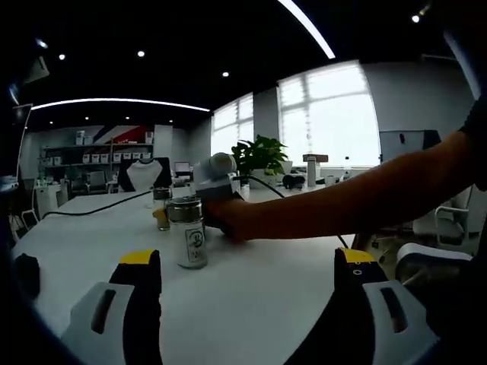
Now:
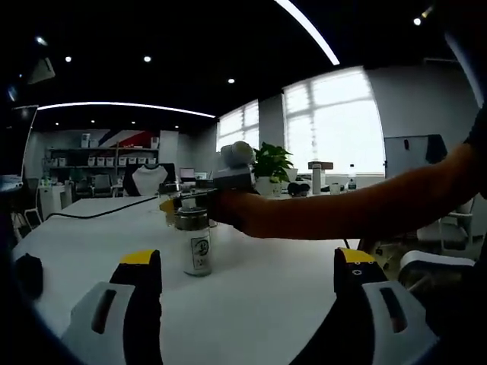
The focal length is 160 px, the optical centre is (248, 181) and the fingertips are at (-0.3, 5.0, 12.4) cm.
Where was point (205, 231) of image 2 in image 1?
[199, 222]
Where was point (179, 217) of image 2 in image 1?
[173, 209]
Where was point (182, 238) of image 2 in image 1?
[176, 230]
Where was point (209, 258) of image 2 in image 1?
[204, 250]
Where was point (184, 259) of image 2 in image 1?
[179, 251]
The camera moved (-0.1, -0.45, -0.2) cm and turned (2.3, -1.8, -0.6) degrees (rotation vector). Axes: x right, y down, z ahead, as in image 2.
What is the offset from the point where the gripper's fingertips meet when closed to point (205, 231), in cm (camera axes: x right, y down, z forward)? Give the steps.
Match in image 1: (199, 222)
Lens distortion: small
Corrected for the turn = (199, 222) rotated by (-2.3, 1.8, 0.6) degrees = (203, 228)
Parallax in y = 228 − 231 = -3 px, too small to triangulate
Depth ≈ 18.0 cm
Right of the camera ≈ -5.1 cm
Down from the camera ≈ 6.0 cm
From the fingertips = (right, down, depth) − fingertips = (-5.1, 6.0, 18.0) − (-0.3, 5.0, 12.4) = (-4.8, 1.0, 5.6) cm
Between the fingers? no
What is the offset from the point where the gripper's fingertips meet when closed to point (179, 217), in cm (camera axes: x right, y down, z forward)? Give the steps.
Match in image 1: (173, 209)
Lens distortion: small
Corrected for the turn = (173, 209) rotated by (-2.3, 1.8, 0.6) degrees = (178, 214)
Parallax in y = 214 − 217 = -3 px, too small to triangulate
Depth ≈ 16.9 cm
Right of the camera ≈ -7.9 cm
Down from the camera ≈ 4.2 cm
From the fingertips = (right, down, depth) − fingertips = (-7.9, 4.2, 16.9) − (-0.3, 5.0, 12.4) = (-7.6, -0.8, 4.5) cm
Between the fingers? no
